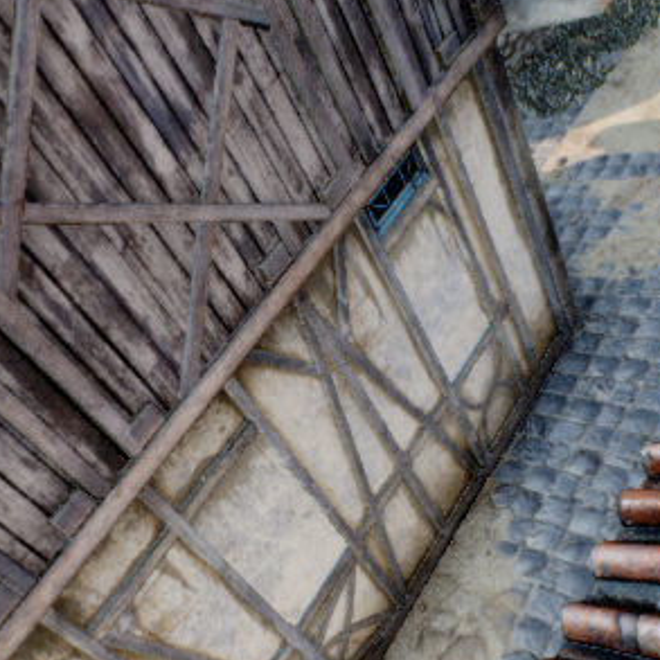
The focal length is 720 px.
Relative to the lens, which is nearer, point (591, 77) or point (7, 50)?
point (7, 50)

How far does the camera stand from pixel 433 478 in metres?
5.69

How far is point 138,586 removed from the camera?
365 centimetres

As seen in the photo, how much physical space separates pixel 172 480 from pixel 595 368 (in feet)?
14.1

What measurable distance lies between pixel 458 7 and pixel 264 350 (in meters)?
2.46

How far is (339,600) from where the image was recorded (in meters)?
4.98

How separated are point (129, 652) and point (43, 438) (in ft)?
4.96

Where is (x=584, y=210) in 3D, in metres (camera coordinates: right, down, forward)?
(2.70, -1.22, 8.32)

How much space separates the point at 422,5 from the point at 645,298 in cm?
375

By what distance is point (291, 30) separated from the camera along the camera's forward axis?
382cm

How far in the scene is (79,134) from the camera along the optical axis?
3.00m

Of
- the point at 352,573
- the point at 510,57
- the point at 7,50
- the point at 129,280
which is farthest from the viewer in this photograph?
the point at 510,57

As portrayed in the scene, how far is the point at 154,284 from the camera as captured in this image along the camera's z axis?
3.33 metres

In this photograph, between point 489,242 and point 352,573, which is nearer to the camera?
point 352,573

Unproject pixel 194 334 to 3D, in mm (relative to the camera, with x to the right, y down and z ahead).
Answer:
(-673, 40, 3489)

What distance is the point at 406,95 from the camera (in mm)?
4495

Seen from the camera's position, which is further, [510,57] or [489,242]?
[510,57]

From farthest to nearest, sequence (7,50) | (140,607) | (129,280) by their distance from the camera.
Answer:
(140,607)
(129,280)
(7,50)

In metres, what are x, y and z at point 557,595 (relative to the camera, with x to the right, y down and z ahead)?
(1.63, 1.96, 5.22)

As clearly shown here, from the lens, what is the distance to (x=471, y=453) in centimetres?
607

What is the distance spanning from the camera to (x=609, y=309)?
7.09 m

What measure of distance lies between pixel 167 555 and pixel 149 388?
108 centimetres

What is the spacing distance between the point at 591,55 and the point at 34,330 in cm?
927
